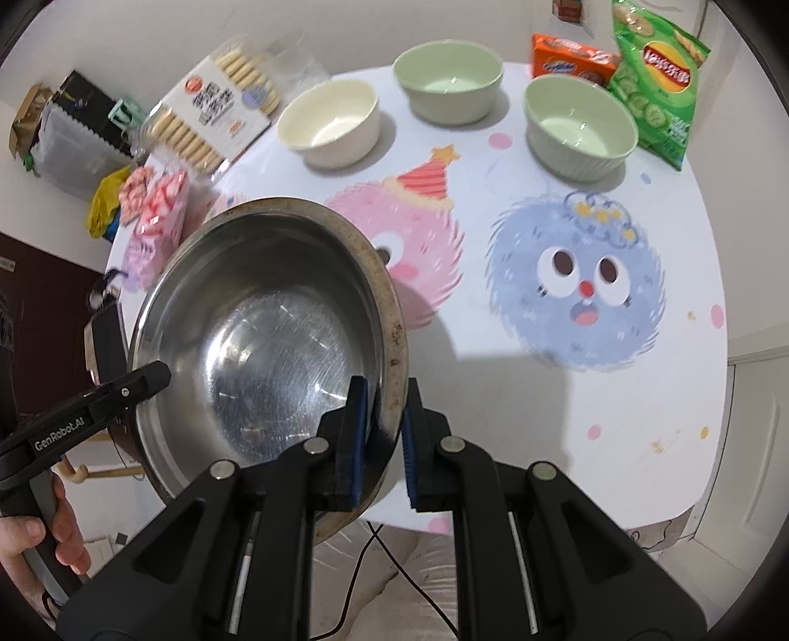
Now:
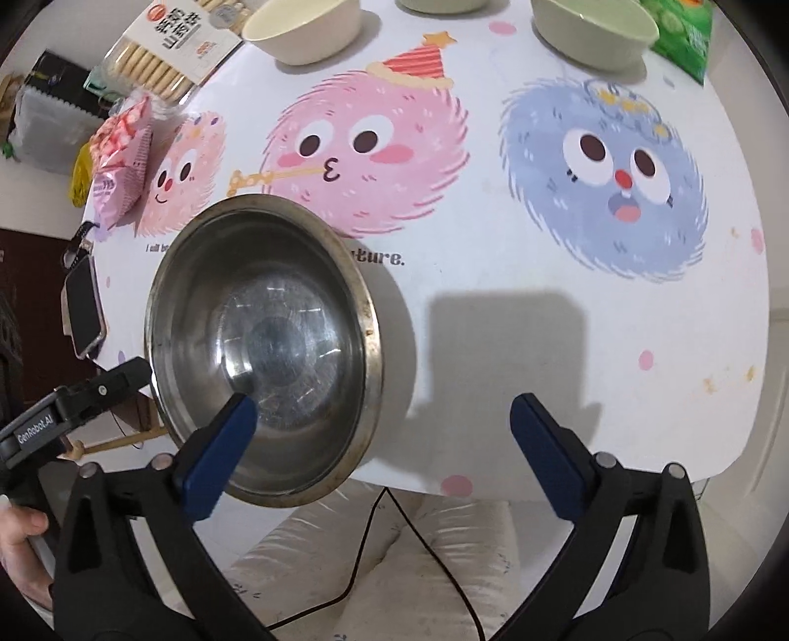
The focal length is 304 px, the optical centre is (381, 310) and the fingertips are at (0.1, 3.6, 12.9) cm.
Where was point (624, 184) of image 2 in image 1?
[586, 293]
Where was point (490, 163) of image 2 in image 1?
[477, 283]
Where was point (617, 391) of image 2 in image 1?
[568, 455]
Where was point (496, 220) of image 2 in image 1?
[478, 331]
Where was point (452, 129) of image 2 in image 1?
[450, 251]
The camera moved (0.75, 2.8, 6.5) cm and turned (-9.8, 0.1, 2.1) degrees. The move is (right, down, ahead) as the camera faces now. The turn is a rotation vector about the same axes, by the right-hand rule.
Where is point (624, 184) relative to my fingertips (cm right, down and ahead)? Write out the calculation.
Match in image 1: (586, 293)
Lens distortion: too large to triangulate
Depth by eye ≈ 14.2 cm
Right of the camera ≈ 16.3 cm
Down from the camera ≈ -8.4 cm
Offset = (right, down, depth) − fingertips = (16.3, -8.4, 14.2) − (0.1, 3.6, 12.9) = (16.2, -12.0, 1.3) cm
Between the fingers? no
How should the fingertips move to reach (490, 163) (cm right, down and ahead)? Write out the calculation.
Match in image 1: (477, 283)
Lens distortion: too large to triangulate
Depth by eye ≈ 16.9 cm
Right of the camera ≈ 7.0 cm
Down from the camera ≈ -9.4 cm
Offset = (right, down, depth) − fingertips = (7.0, -9.4, 16.9) − (0.1, 3.6, 12.9) = (6.9, -13.0, 4.0) cm
Between the fingers? no
